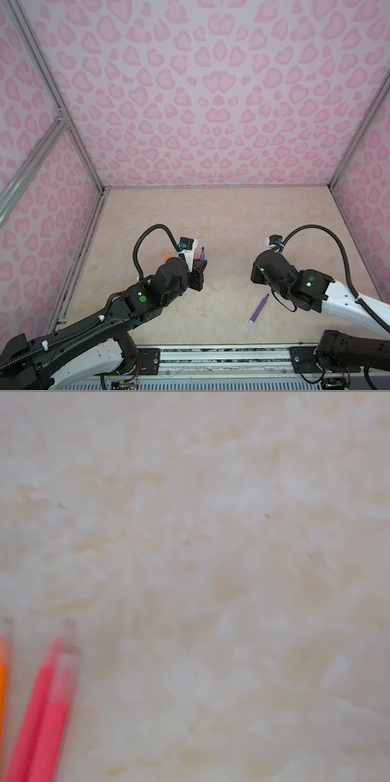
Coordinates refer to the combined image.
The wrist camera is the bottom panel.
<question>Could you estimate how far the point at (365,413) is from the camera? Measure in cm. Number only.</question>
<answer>29.3</answer>
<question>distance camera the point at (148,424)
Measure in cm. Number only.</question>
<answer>38.8</answer>
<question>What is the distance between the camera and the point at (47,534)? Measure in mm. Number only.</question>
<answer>392</answer>
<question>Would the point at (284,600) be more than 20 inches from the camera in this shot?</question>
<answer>no</answer>
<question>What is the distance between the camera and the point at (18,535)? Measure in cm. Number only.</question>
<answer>41.0</answer>
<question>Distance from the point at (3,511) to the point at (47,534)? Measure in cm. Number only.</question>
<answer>7.2</answer>
